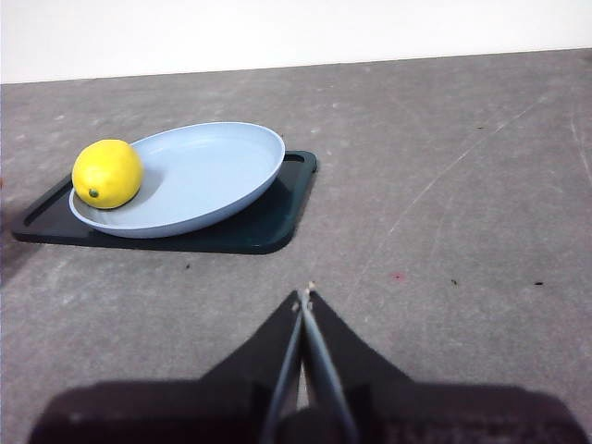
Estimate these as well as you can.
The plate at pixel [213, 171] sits 0.423 meters from the camera.
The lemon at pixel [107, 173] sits 0.360 meters from the camera.
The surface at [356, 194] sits 0.382 meters from the camera.
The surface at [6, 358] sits 0.271 meters from the camera.
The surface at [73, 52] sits 0.799 meters from the camera.
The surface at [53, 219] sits 0.392 meters from the camera.
